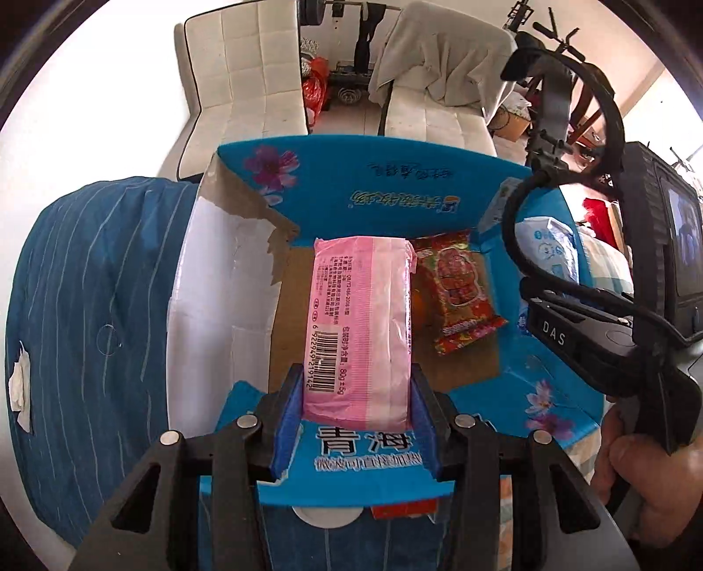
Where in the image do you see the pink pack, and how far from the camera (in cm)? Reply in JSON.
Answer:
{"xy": [360, 325], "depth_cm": 11.5}

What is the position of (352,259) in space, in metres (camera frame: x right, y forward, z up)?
(0.001, 0.125, 0.018)

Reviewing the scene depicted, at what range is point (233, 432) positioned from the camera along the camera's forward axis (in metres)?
0.069

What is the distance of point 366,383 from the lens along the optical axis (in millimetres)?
108

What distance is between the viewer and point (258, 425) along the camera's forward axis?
7.4 cm

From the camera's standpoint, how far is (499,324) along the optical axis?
0.264 meters

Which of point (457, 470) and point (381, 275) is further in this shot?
point (381, 275)

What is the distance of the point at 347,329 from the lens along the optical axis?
4.56 inches

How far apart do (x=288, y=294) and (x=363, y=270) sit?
174mm

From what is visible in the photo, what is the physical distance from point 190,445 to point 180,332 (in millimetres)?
102

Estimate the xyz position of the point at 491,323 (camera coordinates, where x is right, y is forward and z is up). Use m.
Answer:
(0.154, 0.267, -0.028)

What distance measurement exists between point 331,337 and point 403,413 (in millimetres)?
45

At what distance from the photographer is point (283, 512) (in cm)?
19.1

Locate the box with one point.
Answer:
(352, 185)

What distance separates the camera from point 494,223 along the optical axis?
28.2 cm

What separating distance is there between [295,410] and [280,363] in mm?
171

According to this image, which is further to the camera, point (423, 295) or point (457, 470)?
point (423, 295)

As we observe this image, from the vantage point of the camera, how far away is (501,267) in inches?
11.18

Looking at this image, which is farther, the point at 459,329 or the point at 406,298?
the point at 459,329
